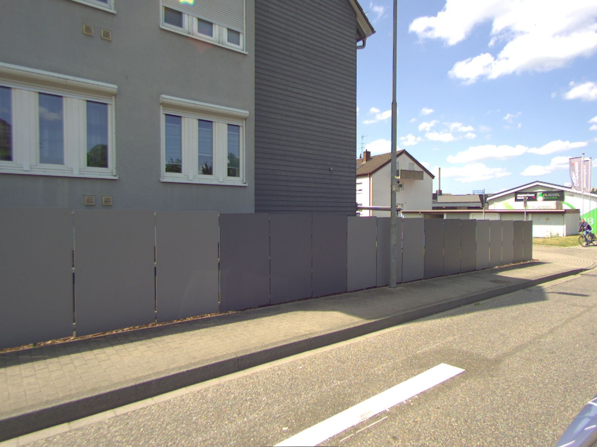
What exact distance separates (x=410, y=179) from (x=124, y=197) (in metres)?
48.5

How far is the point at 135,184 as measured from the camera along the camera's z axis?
252 inches

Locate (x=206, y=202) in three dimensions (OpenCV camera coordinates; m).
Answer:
(-1.78, -0.40, 7.20)

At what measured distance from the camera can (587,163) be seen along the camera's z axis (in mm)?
35080

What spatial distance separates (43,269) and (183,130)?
370 centimetres

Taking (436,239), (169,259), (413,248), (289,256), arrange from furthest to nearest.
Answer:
1. (436,239)
2. (413,248)
3. (289,256)
4. (169,259)

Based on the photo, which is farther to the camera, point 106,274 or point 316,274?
point 316,274

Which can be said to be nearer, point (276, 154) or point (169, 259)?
point (169, 259)

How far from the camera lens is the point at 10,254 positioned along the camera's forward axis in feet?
12.6

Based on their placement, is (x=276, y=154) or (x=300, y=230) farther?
(x=276, y=154)

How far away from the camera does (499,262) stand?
11371 mm

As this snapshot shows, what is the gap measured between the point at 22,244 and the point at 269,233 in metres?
3.15

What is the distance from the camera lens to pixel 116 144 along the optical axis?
620cm

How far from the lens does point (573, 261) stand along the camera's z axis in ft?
44.5

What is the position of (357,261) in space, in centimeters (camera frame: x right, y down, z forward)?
(115, 72, 723)

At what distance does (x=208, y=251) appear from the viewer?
526 cm

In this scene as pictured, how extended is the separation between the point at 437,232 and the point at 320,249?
3.92 meters

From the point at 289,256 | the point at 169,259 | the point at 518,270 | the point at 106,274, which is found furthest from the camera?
the point at 518,270

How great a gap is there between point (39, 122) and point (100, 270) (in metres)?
3.02

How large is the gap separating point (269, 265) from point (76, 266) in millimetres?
2662

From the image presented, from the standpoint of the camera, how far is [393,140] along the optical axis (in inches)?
301

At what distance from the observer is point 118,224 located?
450 cm

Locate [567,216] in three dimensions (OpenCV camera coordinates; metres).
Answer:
(23.69, -0.58, 32.28)
